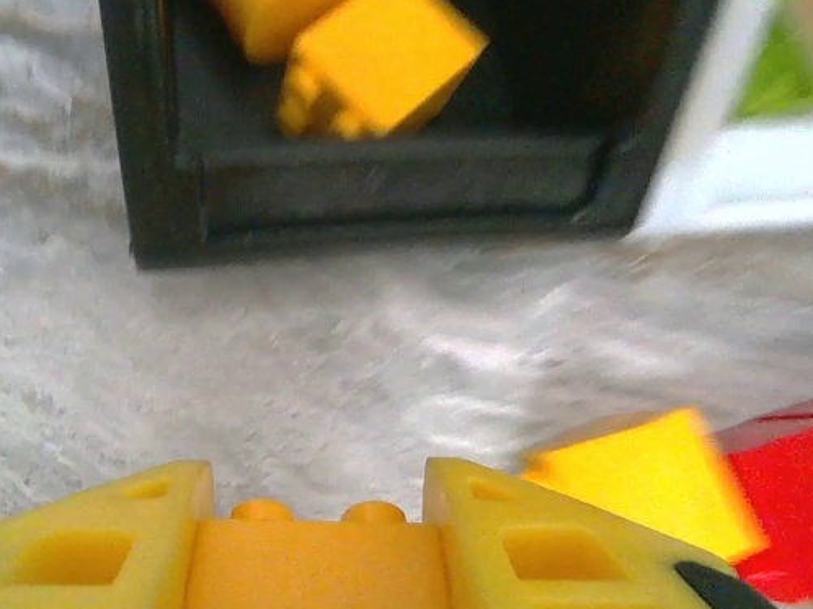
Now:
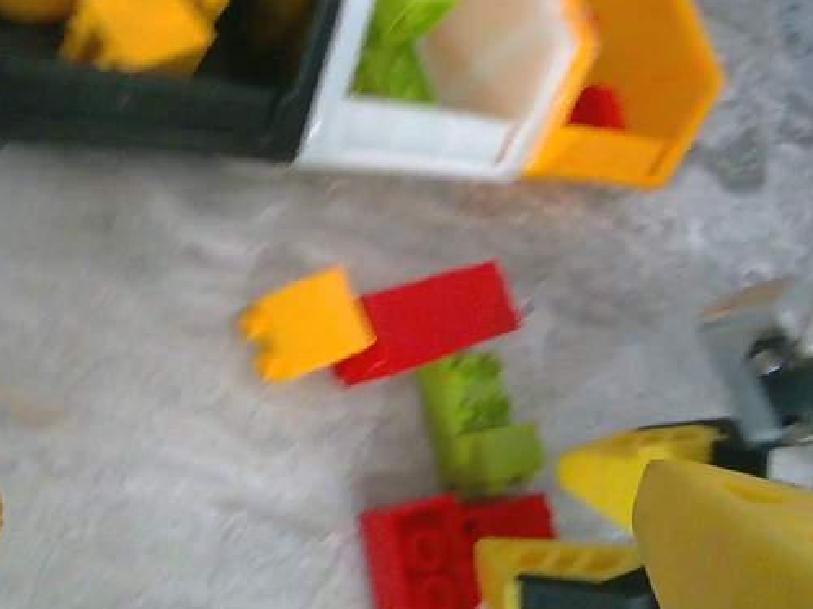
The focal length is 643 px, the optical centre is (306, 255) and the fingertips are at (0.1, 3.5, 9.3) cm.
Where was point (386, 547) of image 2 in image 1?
out of view
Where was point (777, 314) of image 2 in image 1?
out of view
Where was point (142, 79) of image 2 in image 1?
[399, 143]
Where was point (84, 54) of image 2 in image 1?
[314, 121]
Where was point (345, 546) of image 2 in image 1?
out of view
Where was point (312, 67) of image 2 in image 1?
[674, 87]
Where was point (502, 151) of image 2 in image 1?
out of view
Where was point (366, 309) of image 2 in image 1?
[740, 480]
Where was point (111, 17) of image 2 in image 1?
[345, 56]
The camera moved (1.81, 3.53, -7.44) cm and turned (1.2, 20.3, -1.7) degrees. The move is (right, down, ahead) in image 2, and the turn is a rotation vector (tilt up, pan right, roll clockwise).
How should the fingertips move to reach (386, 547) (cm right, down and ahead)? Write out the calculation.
In image 1: out of view, so can't triangulate
Depth by eye ≈ 22.6 cm
Right of the camera = (x - centre x) × depth / focal length = (386 - 306) × 22.6 / 643 = 2.8 cm
Down from the camera = (y - centre y) × depth / focal length = (547 - 255) × 22.6 / 643 = 10.3 cm
Offset = (right, down, depth) - fingertips = (2.8, 10.3, 22.6) - (0.1, 3.5, 9.3) = (2.7, 6.8, 13.3) cm
Between the fingers? no
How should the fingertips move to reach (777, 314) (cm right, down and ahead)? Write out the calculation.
In image 1: out of view, so can't triangulate
Depth by eye ≈ 16.7 cm
Right of the camera ≈ 12.4 cm
Down from the camera ≈ 1.5 cm
Offset = (right, down, depth) - fingertips = (12.4, 1.5, 16.7) - (0.1, 3.5, 9.3) = (12.3, -2.0, 7.4) cm
Between the fingers? no
